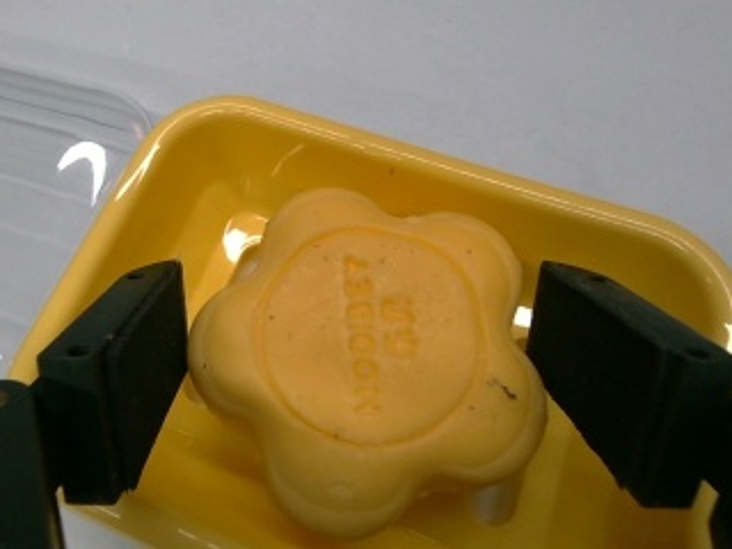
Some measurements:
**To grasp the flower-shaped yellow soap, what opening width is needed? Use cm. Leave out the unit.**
5.7

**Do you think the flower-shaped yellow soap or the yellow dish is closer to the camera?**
flower-shaped yellow soap

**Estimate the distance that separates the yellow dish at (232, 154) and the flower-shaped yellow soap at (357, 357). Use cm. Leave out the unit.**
6.6

